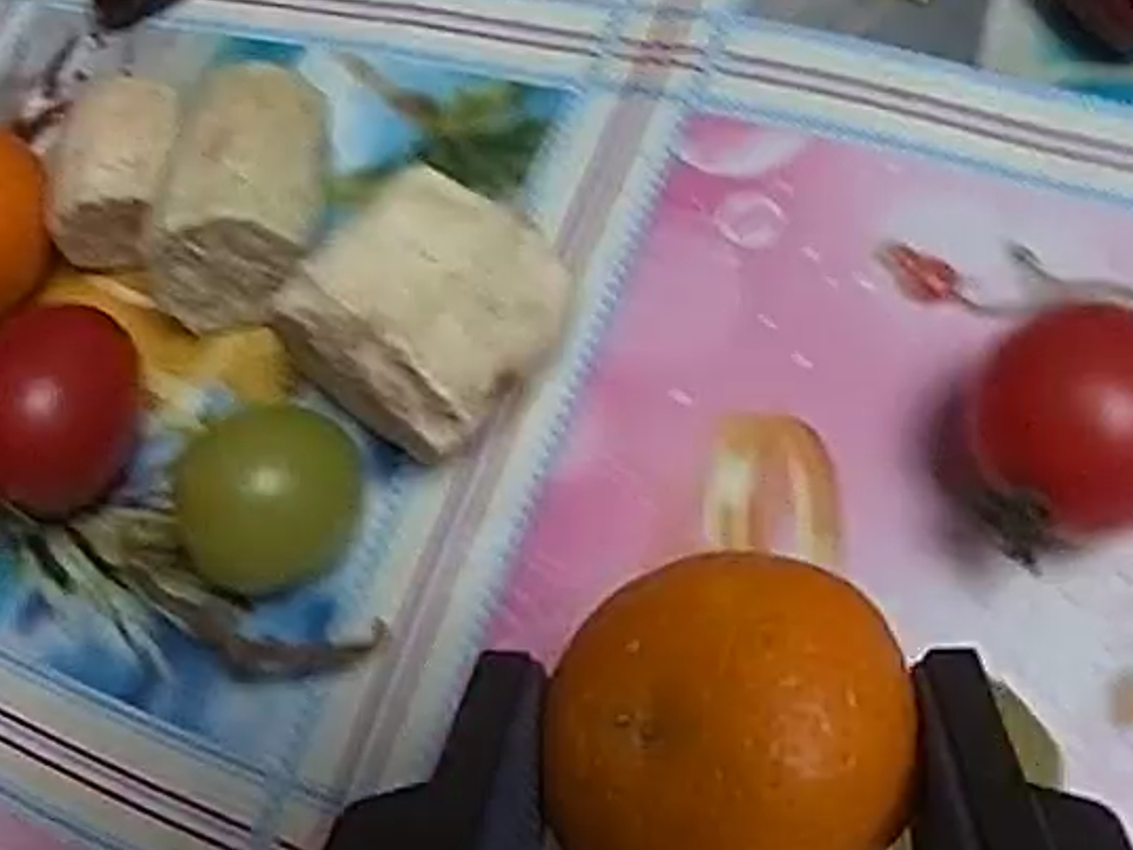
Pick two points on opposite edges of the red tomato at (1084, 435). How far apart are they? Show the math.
True size ≈ 2.9 cm
Opposite edges: (1040, 313), (1118, 527)
Size in the image = √((1118 - 1040)² + (527 - 313)²) = 228 px
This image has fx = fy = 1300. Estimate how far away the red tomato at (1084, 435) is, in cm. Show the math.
Depth = focal length × true size / size in the image = 1300 × 2.9 / 228 = 16.5 cm
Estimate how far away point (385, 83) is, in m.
0.222
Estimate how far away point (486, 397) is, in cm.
17.1
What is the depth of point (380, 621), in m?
0.174
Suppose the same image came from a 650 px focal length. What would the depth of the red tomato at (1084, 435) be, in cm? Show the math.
Depth = focal length × true size / size in the image = 650 × 2.9 / 228 = 8.3 cm
